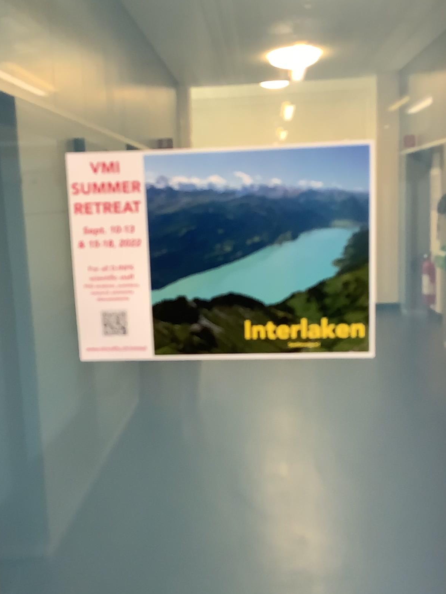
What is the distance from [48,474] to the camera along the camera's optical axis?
281 centimetres

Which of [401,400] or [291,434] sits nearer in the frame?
[291,434]

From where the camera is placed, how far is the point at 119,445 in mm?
3965

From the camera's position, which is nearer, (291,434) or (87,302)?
(87,302)

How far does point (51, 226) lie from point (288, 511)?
190 centimetres

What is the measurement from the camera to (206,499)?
3.27 meters

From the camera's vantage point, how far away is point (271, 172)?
81cm

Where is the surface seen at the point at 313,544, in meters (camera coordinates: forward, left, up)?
(2.84, -0.42, -1.15)

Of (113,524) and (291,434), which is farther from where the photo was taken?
(291,434)

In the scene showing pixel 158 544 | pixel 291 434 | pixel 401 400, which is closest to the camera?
pixel 158 544

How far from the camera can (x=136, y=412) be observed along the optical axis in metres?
4.54

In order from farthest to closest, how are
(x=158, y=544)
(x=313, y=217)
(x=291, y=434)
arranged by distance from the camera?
(x=291, y=434)
(x=158, y=544)
(x=313, y=217)

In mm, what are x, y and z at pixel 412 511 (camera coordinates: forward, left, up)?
(3111, -968, -1091)

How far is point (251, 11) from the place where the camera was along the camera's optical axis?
4784mm

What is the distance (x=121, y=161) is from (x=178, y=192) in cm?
9

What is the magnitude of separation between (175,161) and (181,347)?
0.26m

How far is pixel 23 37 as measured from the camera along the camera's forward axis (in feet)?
8.37

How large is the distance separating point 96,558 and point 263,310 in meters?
2.36

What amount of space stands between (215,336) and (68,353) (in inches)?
93.0

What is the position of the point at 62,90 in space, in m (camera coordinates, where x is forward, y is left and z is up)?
(3.06, 0.84, 1.08)

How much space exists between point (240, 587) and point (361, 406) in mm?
2236

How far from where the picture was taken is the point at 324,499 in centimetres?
323

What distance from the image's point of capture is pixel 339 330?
0.82 m
